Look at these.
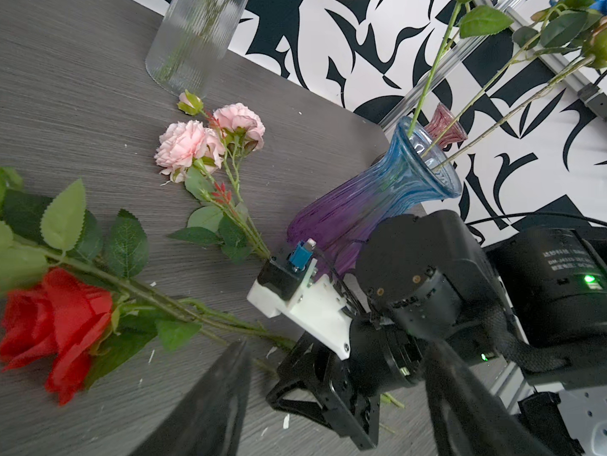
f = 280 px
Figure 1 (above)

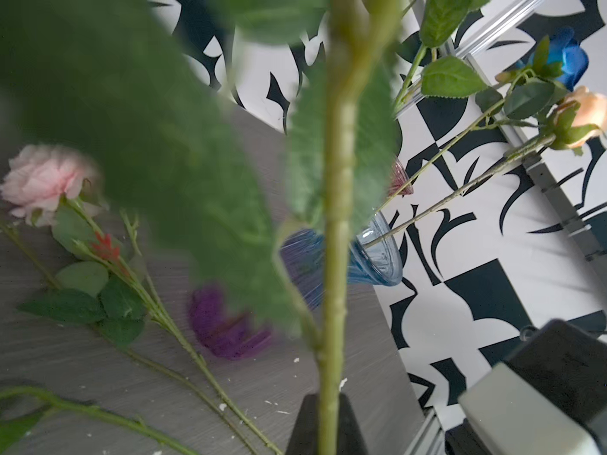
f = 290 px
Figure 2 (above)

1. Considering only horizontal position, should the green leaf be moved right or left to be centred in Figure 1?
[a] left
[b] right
b
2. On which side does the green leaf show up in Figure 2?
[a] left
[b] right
a
